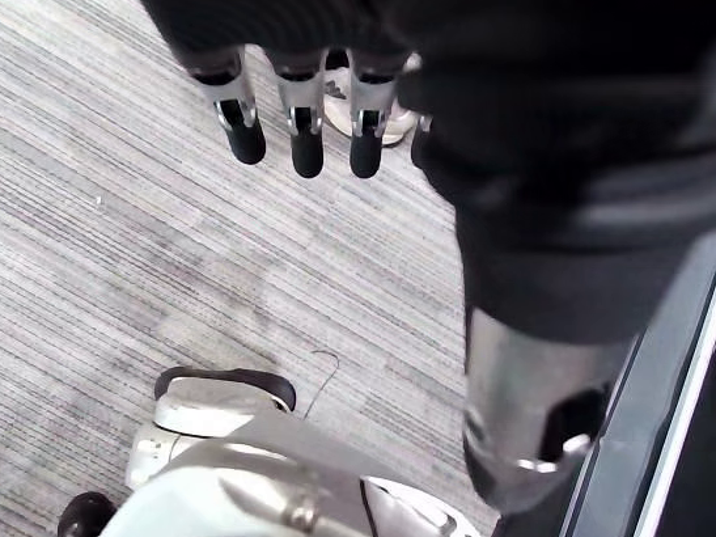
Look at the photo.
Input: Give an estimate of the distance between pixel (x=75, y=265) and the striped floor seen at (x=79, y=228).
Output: 5.2 centimeters
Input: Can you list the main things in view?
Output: Robot hand and arm, white and silver robot parts, a shoe, striped carpet, a thin wire
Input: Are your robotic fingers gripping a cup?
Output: No, my robotic fingers are not gripping a cup.
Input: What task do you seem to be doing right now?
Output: No clear task can be seen, as my hand is just held open above the floor.
